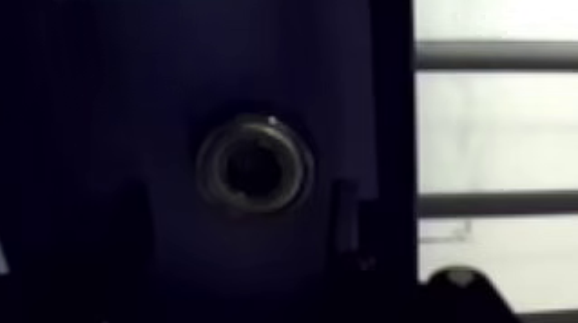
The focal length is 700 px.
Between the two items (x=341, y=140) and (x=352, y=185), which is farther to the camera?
(x=341, y=140)

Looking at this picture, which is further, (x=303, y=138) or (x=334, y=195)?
(x=303, y=138)

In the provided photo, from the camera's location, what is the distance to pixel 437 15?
0.190m

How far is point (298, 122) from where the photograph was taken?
201 mm

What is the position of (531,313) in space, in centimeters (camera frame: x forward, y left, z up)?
(24.0, -8.8, -5.6)

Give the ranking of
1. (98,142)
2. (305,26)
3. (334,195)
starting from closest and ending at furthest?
(334,195) → (305,26) → (98,142)

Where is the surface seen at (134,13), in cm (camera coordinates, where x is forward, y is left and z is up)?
(19.0, 4.4, 4.1)

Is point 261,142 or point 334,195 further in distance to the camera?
point 261,142

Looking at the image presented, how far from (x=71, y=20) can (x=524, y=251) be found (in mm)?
162

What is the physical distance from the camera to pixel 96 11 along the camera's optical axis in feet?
0.624

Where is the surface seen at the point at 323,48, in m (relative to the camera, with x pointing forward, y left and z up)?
(0.190, -0.009, 0.031)

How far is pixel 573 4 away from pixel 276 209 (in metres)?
0.106

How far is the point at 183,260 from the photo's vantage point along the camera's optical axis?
223mm

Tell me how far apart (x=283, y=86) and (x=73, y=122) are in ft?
0.217

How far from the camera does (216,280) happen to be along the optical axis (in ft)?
0.739

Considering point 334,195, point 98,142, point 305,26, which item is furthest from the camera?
point 98,142

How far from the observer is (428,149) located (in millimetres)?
209

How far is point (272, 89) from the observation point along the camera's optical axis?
0.197 m

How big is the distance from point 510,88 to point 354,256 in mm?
94

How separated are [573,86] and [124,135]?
0.448 ft

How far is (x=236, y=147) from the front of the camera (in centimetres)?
19.9

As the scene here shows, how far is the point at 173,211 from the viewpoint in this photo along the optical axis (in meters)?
0.215
